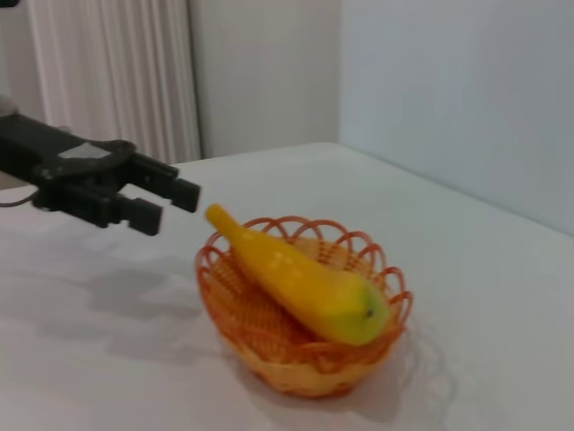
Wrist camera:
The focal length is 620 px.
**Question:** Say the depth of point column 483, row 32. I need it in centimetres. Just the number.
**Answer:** 58.5

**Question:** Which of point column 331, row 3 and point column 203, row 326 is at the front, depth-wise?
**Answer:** point column 203, row 326

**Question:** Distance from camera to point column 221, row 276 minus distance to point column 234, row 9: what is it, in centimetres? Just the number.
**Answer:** -84.6

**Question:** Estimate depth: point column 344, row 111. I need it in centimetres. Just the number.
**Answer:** 83.9

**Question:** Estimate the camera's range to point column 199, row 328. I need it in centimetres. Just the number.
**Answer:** 41.2

